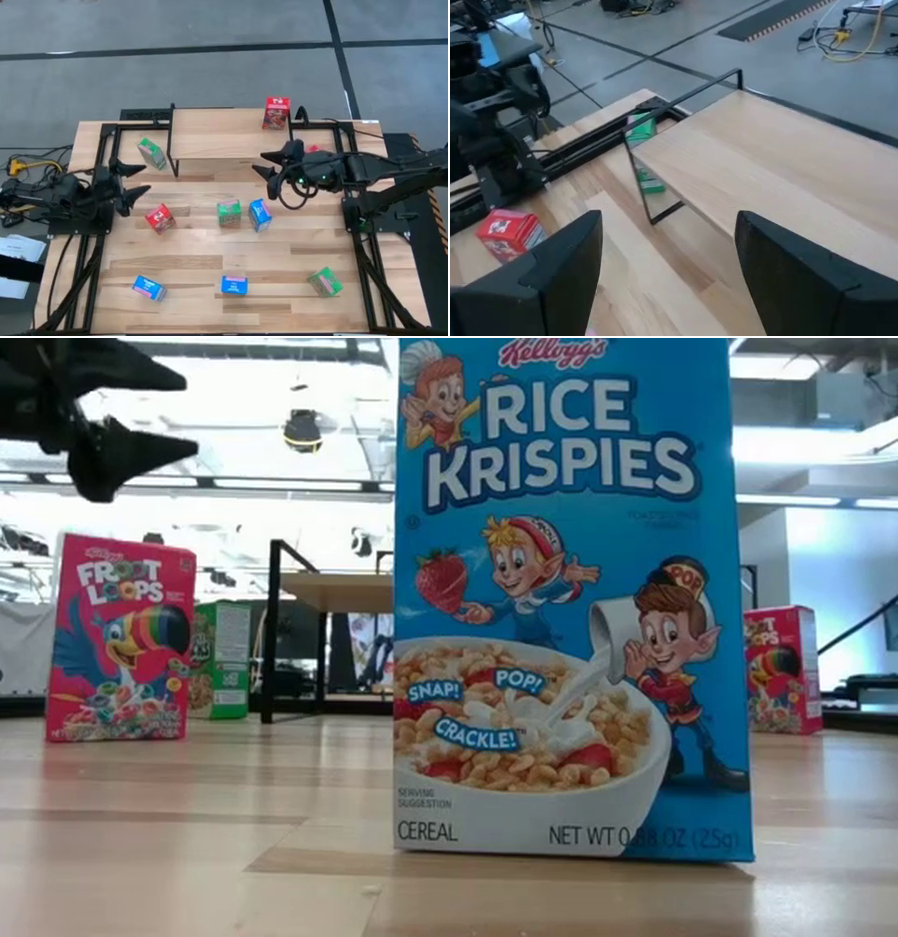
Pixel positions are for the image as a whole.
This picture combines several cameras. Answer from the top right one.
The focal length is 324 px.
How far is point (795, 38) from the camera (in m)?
3.121
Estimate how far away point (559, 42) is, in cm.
445.6
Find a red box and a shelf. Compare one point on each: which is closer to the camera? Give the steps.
Red box: pixel (509, 233), depth ≈ 40.2 cm
Shelf: pixel (787, 178), depth ≈ 33.3 cm
Compare the depths: 33.3 < 40.2
Closer: shelf
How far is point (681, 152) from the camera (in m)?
0.406
